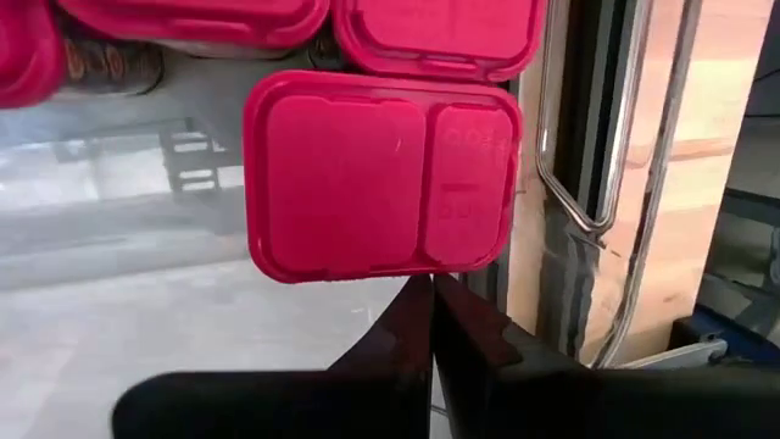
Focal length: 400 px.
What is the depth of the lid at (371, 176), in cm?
9.6
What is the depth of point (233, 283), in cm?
18.0
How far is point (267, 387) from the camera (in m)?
0.04
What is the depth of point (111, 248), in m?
0.16
